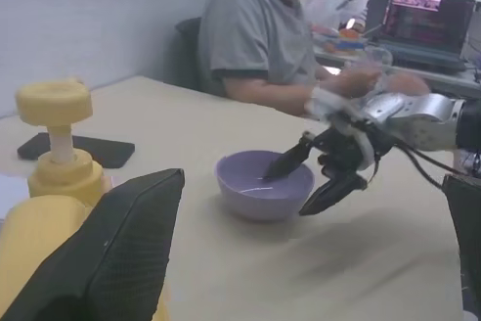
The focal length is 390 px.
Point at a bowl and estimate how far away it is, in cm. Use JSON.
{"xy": [264, 184], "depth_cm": 52.0}
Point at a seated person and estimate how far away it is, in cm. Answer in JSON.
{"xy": [270, 23], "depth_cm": 95.6}
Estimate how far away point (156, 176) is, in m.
0.091
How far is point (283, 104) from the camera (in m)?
0.943
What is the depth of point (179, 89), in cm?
95.0
